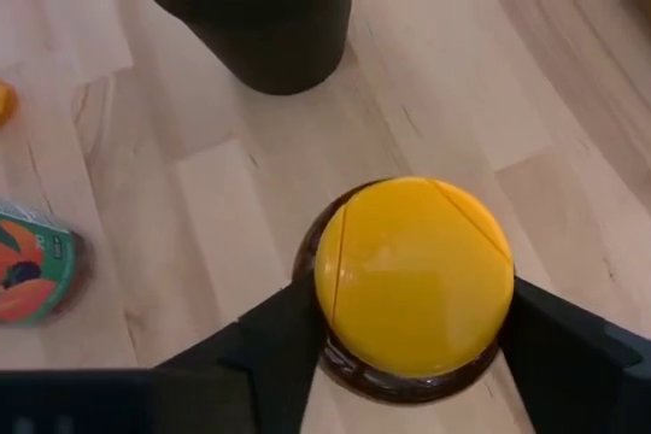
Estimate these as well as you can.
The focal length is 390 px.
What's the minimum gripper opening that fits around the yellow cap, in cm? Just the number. 4.7
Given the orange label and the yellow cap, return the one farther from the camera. orange label
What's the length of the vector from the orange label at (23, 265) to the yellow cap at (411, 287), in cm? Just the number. 19.5
